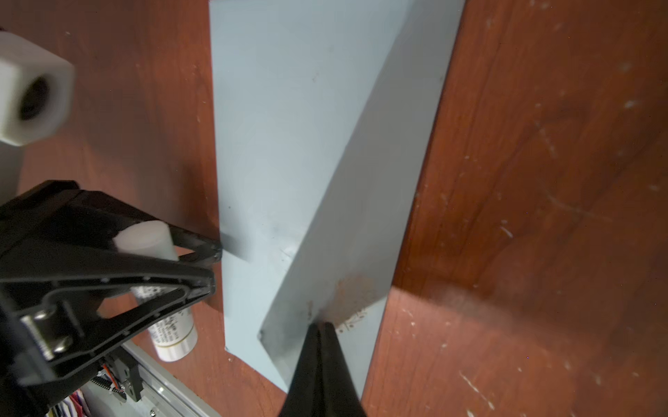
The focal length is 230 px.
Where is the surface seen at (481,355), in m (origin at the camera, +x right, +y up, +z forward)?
(0.068, -0.060, 0.098)

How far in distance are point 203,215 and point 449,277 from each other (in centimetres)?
14.9

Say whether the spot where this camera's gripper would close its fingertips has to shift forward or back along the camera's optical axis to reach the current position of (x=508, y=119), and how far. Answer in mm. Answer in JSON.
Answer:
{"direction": "back", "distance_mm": 20}

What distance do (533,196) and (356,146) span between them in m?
0.063

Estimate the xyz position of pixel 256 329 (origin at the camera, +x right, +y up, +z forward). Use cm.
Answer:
(-4.5, -8.4, 16.6)

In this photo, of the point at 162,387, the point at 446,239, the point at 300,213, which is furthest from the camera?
the point at 162,387

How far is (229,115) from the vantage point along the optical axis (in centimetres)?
12.6

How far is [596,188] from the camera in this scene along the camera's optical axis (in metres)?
0.070

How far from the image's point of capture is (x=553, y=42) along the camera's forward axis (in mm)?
66

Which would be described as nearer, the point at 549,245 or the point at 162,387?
the point at 549,245

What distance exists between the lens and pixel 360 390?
0.447ft

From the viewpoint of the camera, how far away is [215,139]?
13.6 centimetres

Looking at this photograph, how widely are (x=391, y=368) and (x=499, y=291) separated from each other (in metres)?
0.067

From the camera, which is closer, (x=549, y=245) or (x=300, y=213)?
(x=549, y=245)

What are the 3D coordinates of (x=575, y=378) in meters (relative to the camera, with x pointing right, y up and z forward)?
(0.093, -0.060, 0.085)

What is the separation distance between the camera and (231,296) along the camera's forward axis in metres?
0.170

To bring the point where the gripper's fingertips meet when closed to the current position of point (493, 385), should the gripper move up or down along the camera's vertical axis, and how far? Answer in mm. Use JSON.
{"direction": "down", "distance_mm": 22}

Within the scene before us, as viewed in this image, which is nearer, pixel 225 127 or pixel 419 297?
pixel 419 297

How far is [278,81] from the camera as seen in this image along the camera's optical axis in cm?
10.8

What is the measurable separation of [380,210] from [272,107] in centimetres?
6.8

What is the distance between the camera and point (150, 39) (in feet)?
0.457

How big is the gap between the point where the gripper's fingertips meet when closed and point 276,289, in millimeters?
57

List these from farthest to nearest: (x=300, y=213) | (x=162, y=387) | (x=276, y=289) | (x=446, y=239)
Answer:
(x=162, y=387) → (x=276, y=289) → (x=300, y=213) → (x=446, y=239)

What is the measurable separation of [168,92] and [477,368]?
0.211 meters

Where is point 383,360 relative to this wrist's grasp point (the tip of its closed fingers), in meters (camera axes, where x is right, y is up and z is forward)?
(0.034, -0.027, 0.029)

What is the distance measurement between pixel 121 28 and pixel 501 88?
210 millimetres

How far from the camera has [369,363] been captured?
12.8 centimetres
